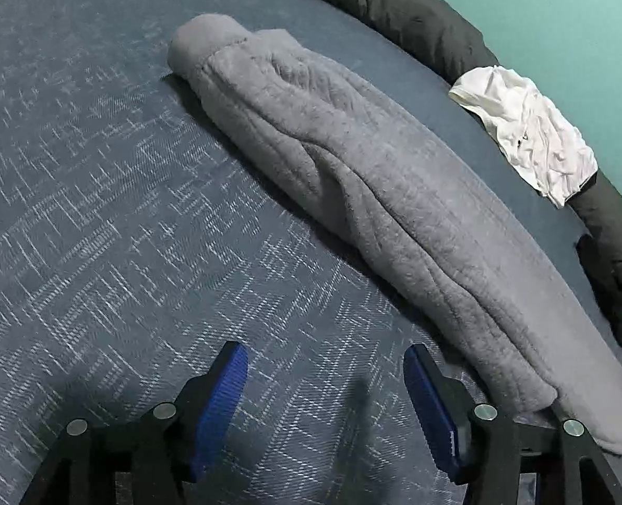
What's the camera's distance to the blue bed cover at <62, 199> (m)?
Approximately 0.111 meters
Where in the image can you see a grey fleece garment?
<375, 199>
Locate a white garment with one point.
<532, 131>
